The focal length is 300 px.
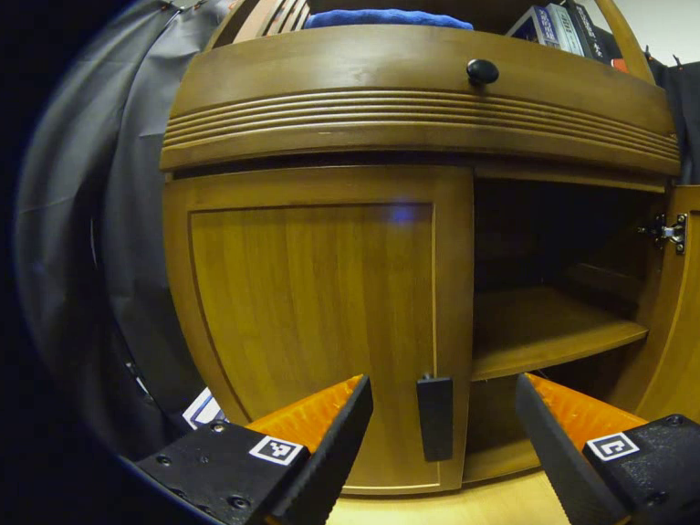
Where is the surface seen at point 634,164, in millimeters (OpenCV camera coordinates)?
(269, -110, 167)

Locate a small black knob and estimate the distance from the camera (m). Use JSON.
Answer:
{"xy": [481, 72], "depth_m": 0.165}

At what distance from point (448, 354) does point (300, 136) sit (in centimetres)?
24.1

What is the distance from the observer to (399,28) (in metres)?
0.18

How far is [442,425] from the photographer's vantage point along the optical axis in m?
0.23

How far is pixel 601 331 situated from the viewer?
25.3 cm

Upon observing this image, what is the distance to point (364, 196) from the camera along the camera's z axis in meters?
0.21

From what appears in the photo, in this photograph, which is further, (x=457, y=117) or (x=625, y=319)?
(x=625, y=319)

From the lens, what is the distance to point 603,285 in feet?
1.02

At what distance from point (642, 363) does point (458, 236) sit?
0.35m

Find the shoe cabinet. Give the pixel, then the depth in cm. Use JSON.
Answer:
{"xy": [415, 123], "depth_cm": 19.2}

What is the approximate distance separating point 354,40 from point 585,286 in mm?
501

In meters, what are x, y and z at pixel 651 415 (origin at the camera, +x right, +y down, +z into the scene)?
(0.369, 0.261, 0.178)

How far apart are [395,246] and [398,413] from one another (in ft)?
0.65

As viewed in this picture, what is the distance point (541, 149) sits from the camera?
18.2 centimetres

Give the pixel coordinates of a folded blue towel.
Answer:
(382, 16)

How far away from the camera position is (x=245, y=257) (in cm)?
23.5

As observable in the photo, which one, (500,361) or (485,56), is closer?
(485,56)

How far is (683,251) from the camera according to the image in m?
0.15

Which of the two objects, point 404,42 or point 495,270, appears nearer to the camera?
point 404,42
